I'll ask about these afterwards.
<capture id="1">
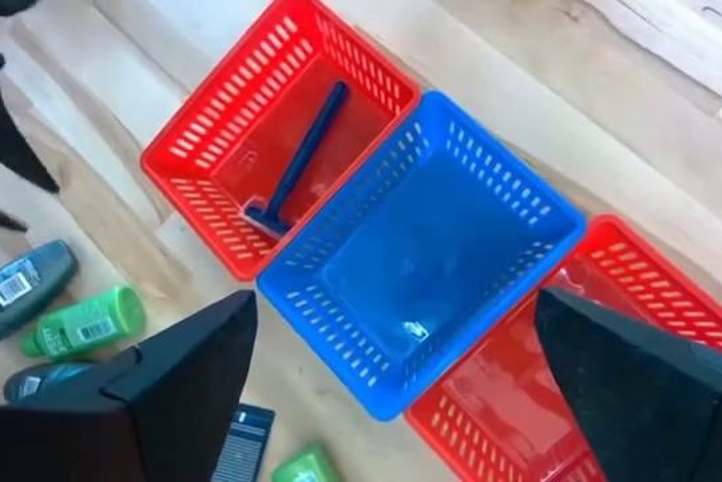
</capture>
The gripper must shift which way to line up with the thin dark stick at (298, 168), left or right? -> Left
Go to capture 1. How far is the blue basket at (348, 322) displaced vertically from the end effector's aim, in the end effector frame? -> Down 9.8 cm
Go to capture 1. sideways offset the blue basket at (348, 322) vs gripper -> Left 2.3 cm
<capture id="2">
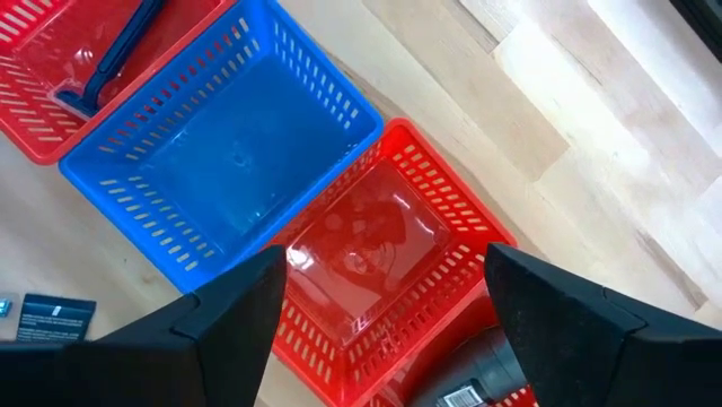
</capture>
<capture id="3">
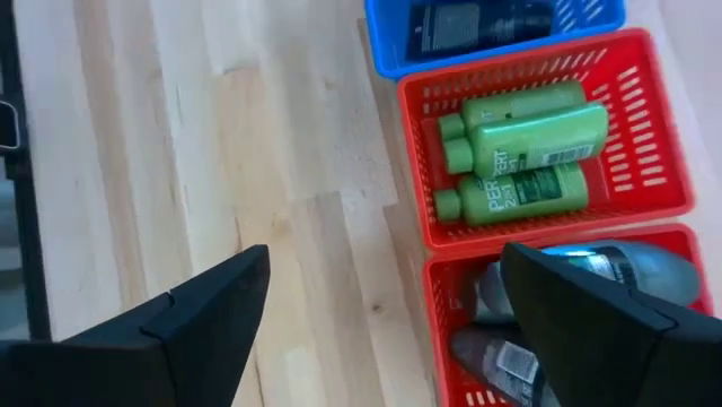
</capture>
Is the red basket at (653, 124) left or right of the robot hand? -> Right
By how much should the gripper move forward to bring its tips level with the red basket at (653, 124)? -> 12.7 cm
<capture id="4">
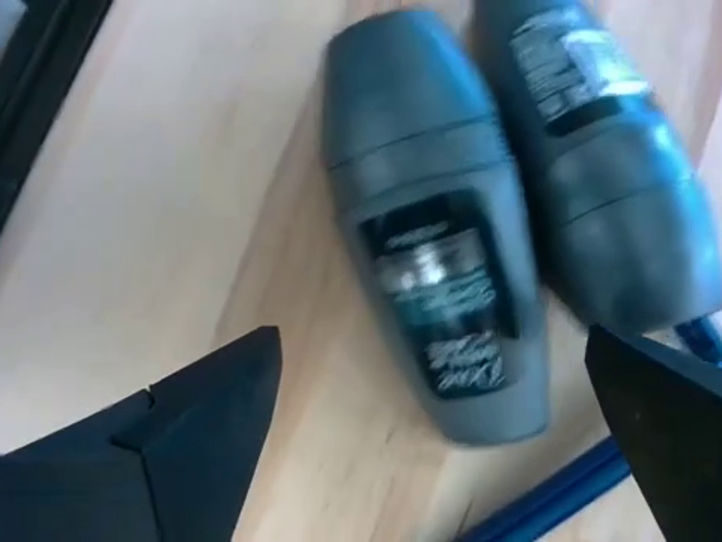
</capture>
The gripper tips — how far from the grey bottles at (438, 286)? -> 1.5 cm
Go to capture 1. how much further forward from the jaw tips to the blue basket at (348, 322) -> 15.8 cm
